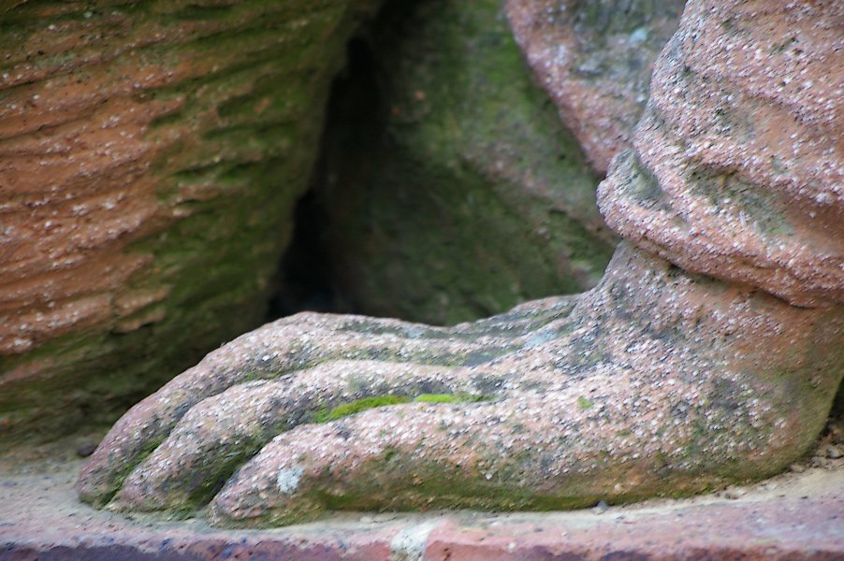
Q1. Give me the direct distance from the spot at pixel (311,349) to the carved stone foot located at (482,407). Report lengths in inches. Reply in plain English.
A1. The spot at pixel (311,349) and the carved stone foot located at (482,407) are 2.7in apart.

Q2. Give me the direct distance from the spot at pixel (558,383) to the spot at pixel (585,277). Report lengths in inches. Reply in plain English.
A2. The spot at pixel (558,383) and the spot at pixel (585,277) are 6.8in apart.

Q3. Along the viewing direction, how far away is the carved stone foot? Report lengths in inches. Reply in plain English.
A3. In this image, the depth of the carved stone foot is roughly 21.0in.

